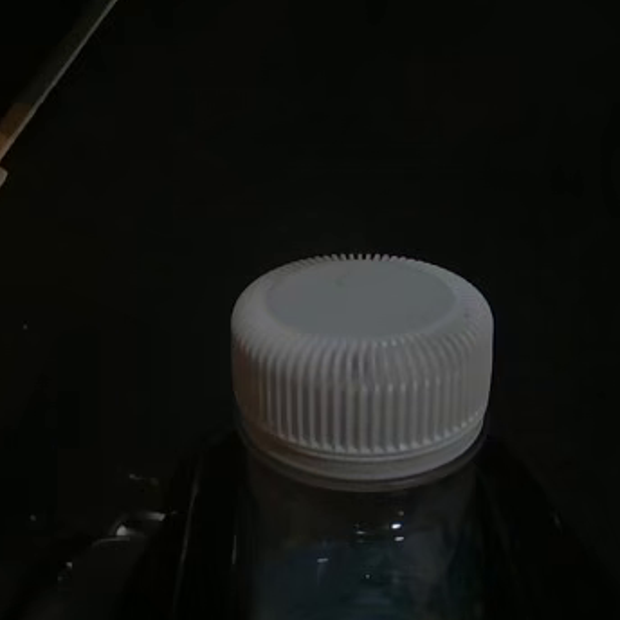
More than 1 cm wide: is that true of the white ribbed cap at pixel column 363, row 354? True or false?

True

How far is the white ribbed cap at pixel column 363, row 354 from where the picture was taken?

Approx. 6.6 cm

